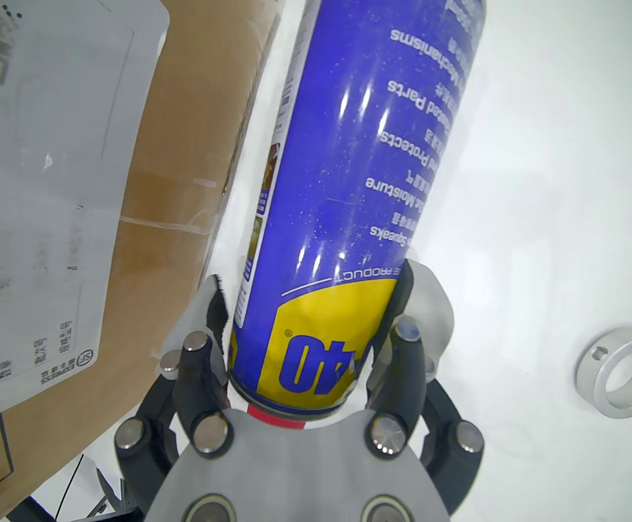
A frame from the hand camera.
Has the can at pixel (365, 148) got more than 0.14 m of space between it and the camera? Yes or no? no
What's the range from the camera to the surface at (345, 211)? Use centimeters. 7.5 cm
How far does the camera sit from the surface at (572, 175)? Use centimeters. 11.7 cm
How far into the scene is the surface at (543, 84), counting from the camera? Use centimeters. 11.1 cm
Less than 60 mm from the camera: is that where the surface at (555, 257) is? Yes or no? no
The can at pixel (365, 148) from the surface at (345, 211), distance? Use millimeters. 19 mm
